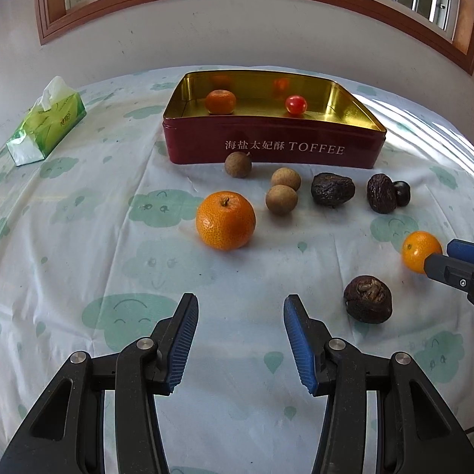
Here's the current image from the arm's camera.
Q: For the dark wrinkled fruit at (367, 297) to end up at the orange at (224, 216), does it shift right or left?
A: left
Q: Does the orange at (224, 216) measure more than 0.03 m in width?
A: yes
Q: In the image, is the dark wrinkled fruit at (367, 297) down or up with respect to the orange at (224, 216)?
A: down
